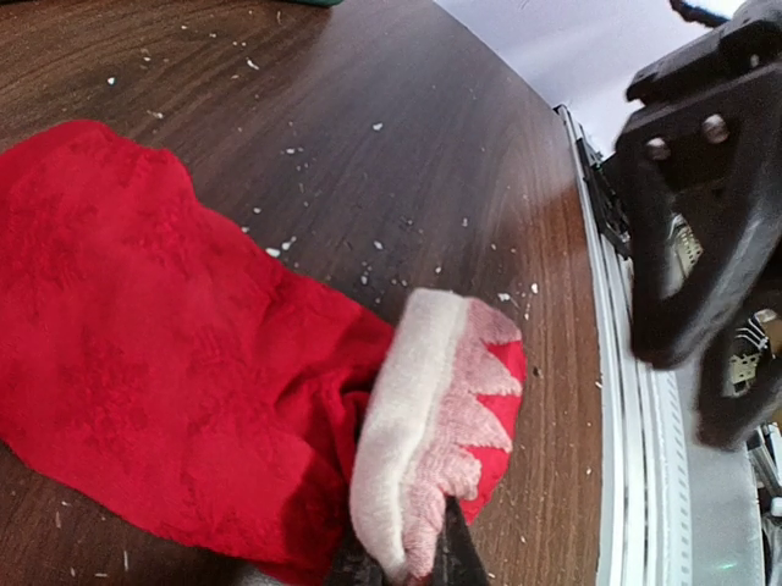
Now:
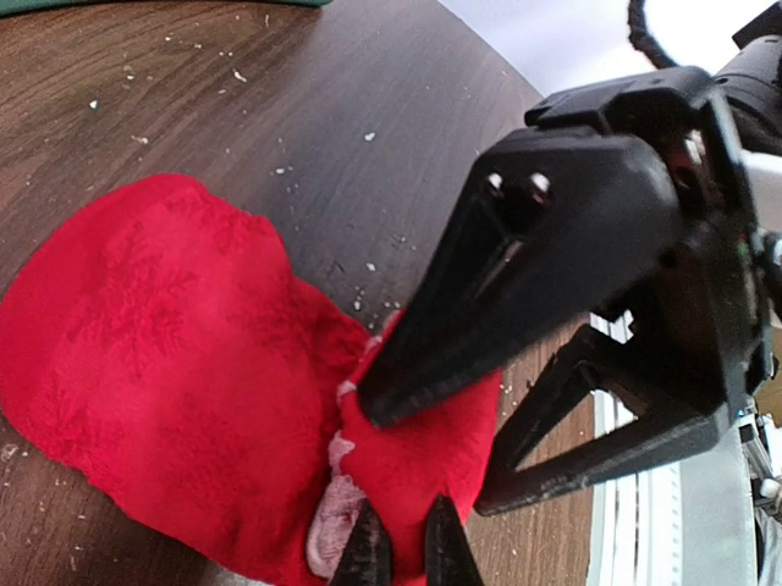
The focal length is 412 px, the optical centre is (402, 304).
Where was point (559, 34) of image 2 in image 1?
[562, 43]
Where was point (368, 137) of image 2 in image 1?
[376, 127]
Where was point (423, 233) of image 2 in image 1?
[430, 219]
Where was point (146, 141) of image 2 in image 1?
[160, 115]
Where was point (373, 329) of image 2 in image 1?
[379, 303]
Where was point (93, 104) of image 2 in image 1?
[111, 80]
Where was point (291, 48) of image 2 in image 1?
[302, 42]
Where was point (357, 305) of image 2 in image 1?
[364, 280]
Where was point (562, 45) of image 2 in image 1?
[566, 53]
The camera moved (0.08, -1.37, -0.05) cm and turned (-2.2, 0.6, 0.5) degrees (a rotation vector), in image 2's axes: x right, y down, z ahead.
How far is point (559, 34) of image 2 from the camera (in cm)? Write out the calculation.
Match in image 1: (562, 43)
Lens distortion: too large to triangulate
Depth by eye ≈ 44.9 cm
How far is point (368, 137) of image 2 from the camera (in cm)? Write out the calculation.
Match in image 1: (376, 127)
Lens distortion: too large to triangulate
Depth by eye ≈ 18.3 cm
